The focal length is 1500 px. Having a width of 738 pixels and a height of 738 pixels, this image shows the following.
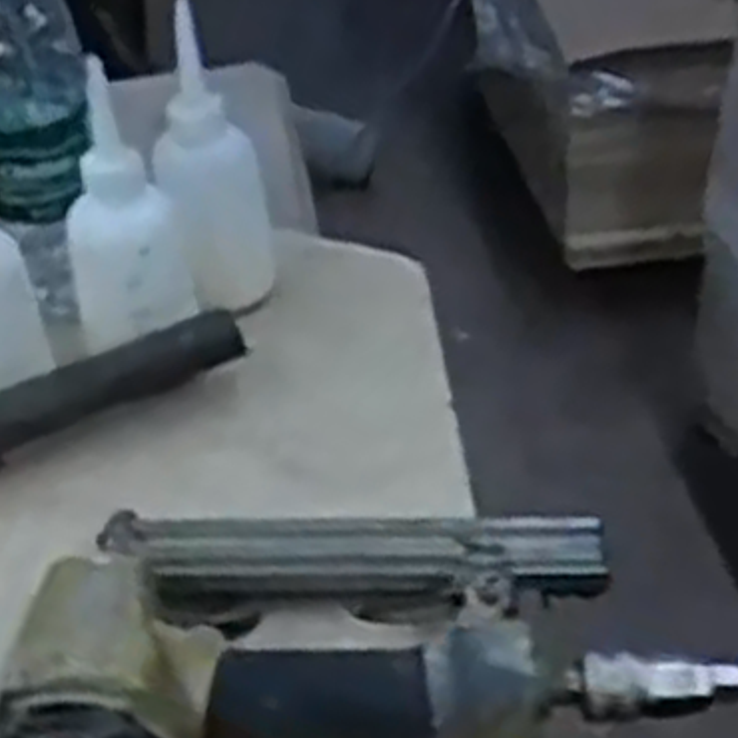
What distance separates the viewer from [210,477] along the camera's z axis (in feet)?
2.357

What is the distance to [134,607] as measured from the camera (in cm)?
53.9

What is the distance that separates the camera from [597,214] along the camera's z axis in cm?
191.5

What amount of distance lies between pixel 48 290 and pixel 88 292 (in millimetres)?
113

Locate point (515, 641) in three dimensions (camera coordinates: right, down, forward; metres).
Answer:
(0.052, 0.098, 0.532)

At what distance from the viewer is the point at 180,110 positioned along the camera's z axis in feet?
2.583

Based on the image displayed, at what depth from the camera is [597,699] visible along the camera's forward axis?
0.537m

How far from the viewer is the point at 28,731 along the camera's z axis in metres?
0.494

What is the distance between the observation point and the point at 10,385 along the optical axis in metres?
0.730

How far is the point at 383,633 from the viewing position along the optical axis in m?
0.582

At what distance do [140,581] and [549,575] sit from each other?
16.7cm

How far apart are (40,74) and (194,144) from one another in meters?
0.086

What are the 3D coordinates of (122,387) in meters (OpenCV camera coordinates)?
(-0.121, 0.010, 0.732)

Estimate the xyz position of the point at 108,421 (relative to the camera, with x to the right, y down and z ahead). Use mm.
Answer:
(-127, 26, 723)

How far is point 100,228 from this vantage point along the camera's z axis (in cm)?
71.5
